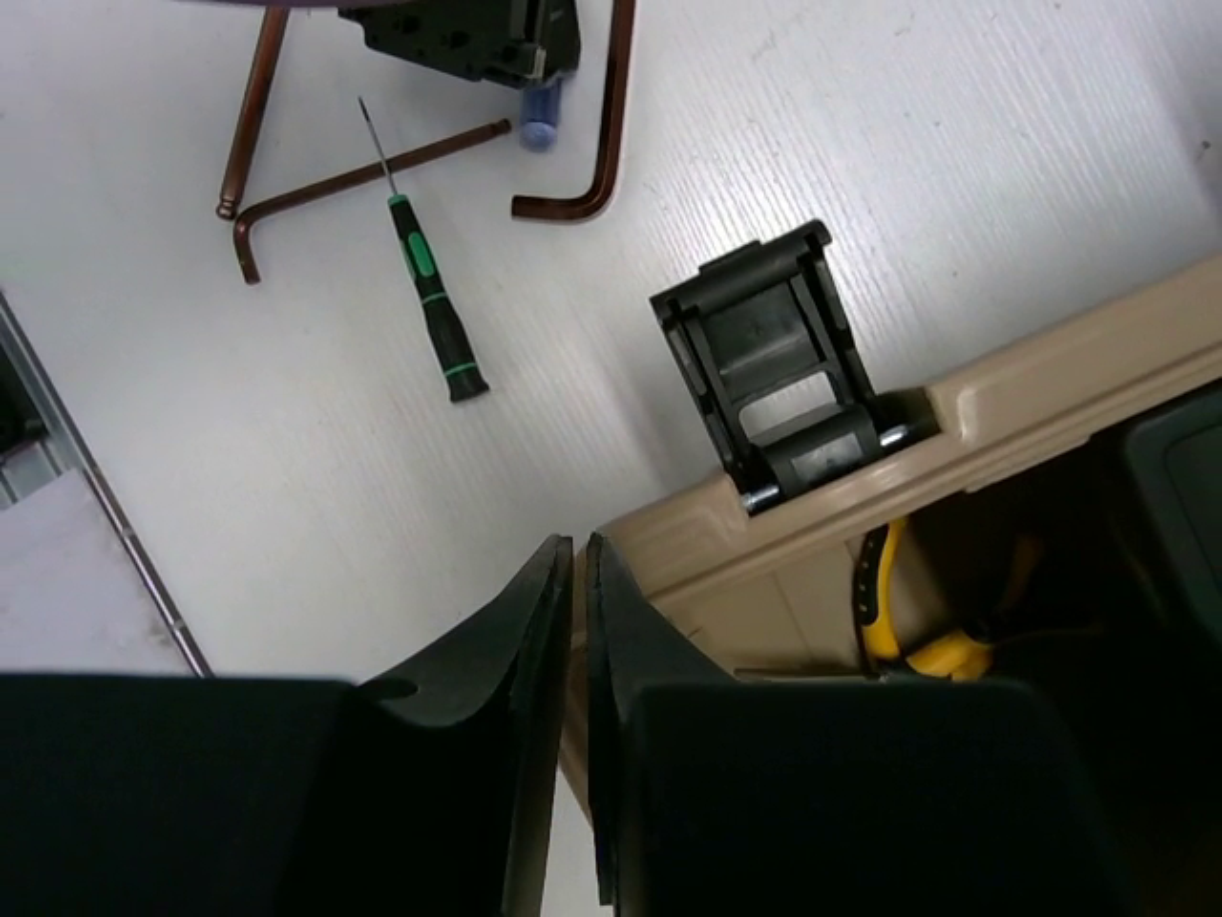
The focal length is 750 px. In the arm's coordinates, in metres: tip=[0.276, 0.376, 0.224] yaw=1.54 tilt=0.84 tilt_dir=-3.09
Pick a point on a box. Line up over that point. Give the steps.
Box: at (1072, 383)
Spot straight below the gripper: (636, 483)
Gap right in the image ≈ 0.110 m
Gap up in the image ≈ 0.036 m
Image right, in the arm's axes = (cos(yaw), sin(yaw)) = (cos(1.54), sin(1.54)) = (0.031, 1.000)
Image up, in the arm's axes = (-sin(yaw), cos(yaw)) = (-1.000, 0.031)
Move = gap right × image right + gap up × image up = 0.110 × (0.031, 1.000) + 0.036 × (-1.000, 0.031) = (-0.033, 0.111) m
Target = tip + move = (0.276, 0.376) + (-0.033, 0.111) = (0.243, 0.487) m
Length of the move = √((-0.033)² + 0.111²) = 0.116 m
Lined up already (within 0.02 m)? 0.116 ≥ 0.02, so no
